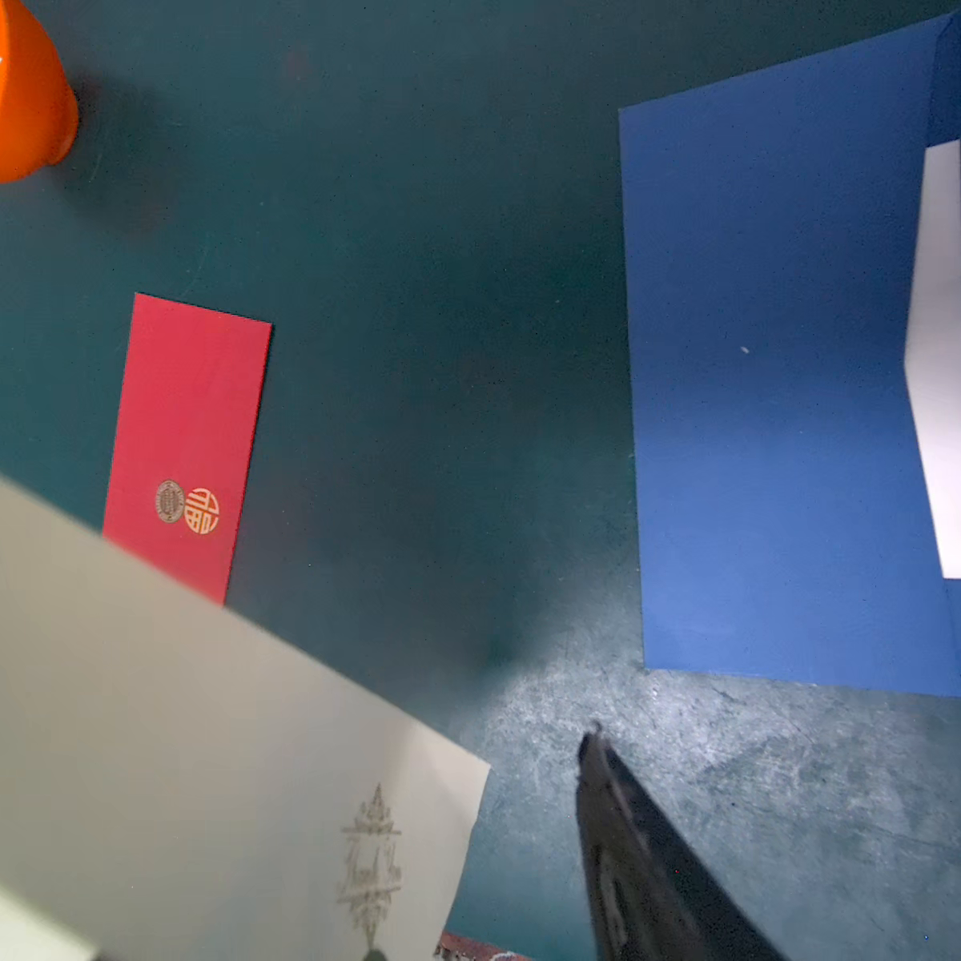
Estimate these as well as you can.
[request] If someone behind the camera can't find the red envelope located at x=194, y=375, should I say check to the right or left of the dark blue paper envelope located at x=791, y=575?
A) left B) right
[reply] A
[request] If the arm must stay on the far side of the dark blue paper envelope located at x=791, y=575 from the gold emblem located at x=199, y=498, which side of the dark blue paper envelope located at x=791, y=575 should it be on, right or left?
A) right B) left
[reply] A
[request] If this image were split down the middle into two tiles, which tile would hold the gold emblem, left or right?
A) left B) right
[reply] A
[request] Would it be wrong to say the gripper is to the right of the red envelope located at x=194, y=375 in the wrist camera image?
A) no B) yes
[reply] A
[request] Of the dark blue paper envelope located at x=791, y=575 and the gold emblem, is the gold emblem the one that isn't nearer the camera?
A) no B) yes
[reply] B
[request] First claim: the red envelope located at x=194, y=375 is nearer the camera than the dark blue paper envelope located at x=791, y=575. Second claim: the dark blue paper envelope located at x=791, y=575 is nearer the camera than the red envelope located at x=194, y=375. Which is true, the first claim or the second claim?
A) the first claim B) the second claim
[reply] B
